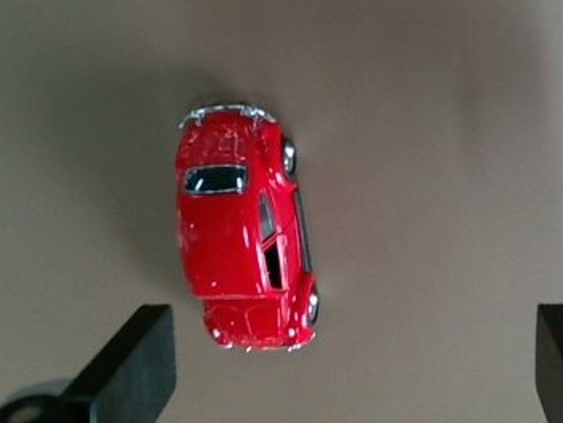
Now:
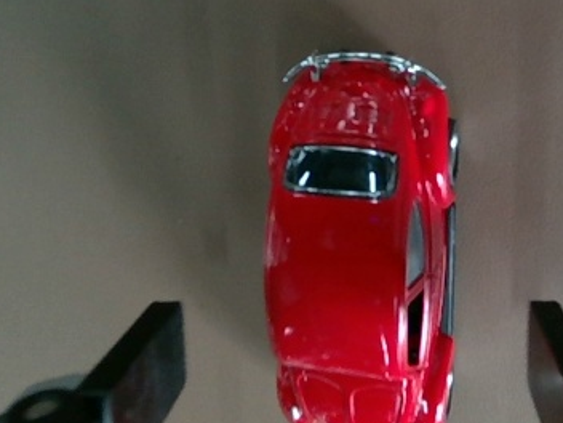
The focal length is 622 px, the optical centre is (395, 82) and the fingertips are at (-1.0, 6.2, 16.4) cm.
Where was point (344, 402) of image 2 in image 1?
[242, 319]
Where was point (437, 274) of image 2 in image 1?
[287, 232]
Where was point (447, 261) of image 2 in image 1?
[297, 224]
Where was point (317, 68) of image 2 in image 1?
[198, 118]
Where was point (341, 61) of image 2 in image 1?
[212, 112]
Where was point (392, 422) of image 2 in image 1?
[278, 330]
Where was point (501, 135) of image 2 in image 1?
[319, 143]
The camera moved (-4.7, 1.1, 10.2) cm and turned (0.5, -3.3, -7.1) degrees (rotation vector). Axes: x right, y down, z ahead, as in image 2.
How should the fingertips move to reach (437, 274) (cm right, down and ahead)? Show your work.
In image 1: (287, 232)
Lens distortion: small
Corrected for the turn = (287, 232) rotated by (-0.5, 3.3, 7.1) degrees = (305, 224)
Parallax in x = 305 - 437 = -132 px
Pixels from centre = 305 - 395 = -90 px
Depth = (focal length × move right - pixels from centre × move ahead) / parallax = (622 × (-4.7) - (-90) × 10.2) / (-132) = (-2923.4 - (-918)) / (-132) = -2005.4 / (-132) = 15.2 cm
Right of the camera = (x - centre x) × depth / focal length = (437 - 395) × 15.2 / 622 = 1.0 cm
Down from the camera = (y - centre y) × depth / focal length = (274 - 82) × 15.2 / 622 = 4.7 cm
Offset = (right, down, depth) - fingertips = (1.0, 4.7, 15.2) - (-1.0, 6.2, 16.4) = (2.0, -1.5, -1.2) cm
Would closing now pinch that exact spot? maybe
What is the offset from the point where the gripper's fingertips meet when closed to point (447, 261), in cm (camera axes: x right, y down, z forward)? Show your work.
In image 1: (297, 224)
Lens distortion: small
Corrected for the turn = (297, 224) rotated by (-0.5, 3.3, 7.1) degrees = (316, 218)
Parallax in x = 316 - 447 = -131 px
Pixels from centre = 316 - 395 = -79 px
Depth = (focal length × move right - pixels from centre × move ahead) / parallax = (622 × (-4.7) - (-79) × 10.2) / (-131) = (-2923.4 - (-805.8)) / (-131) = -2117.6 / (-131) = 16.2 cm
Right of the camera = (x - centre x) × depth / focal length = (447 - 395) × 16.2 / 622 = 1.4 cm
Down from the camera = (y - centre y) × depth / focal length = (261 - 82) × 16.2 / 622 = 4.7 cm
Offset = (right, down, depth) - fingertips = (1.4, 4.7, 16.2) - (-1.0, 6.2, 16.4) = (2.4, -1.5, -0.2) cm
Would closing now pinch that exact spot? maybe
